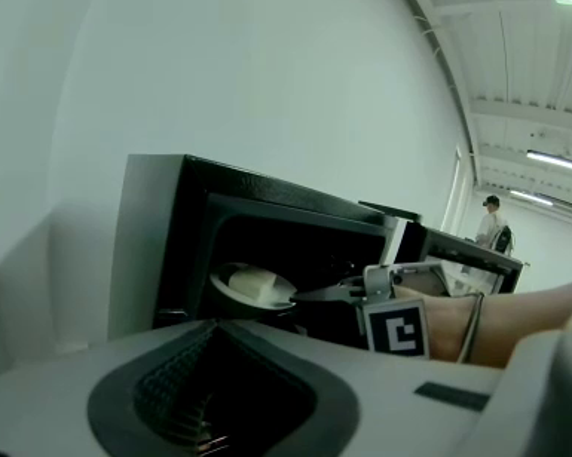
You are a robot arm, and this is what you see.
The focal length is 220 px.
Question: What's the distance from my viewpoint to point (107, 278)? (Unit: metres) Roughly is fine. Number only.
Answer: 0.49

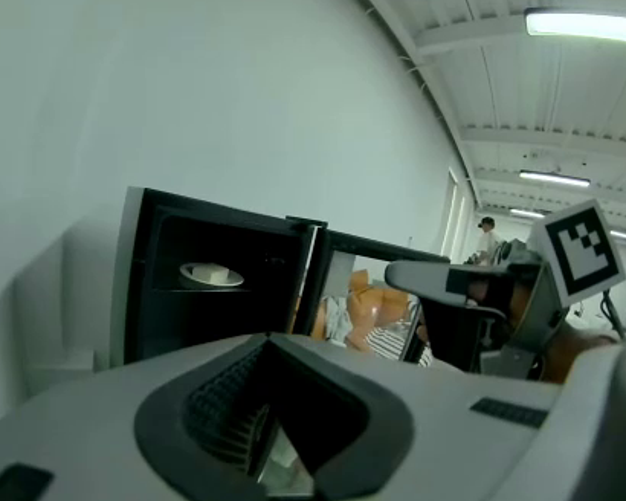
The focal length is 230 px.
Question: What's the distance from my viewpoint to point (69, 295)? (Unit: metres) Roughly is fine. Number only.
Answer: 0.50

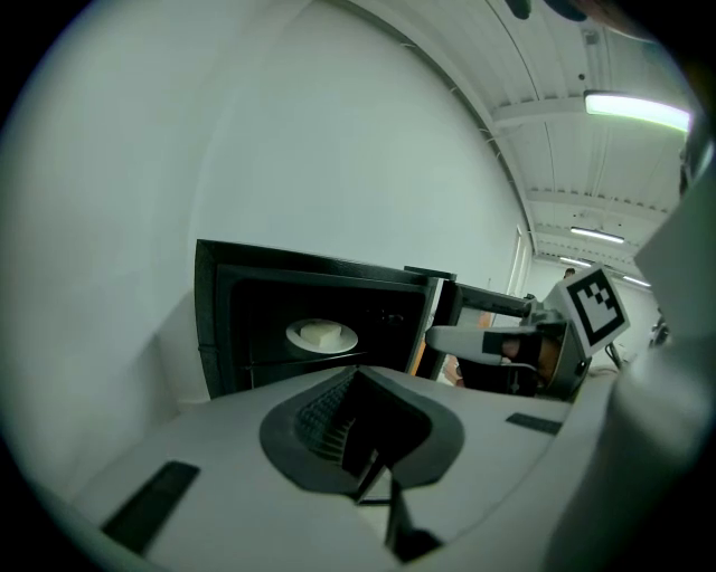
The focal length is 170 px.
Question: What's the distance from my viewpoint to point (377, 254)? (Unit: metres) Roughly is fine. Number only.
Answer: 0.84

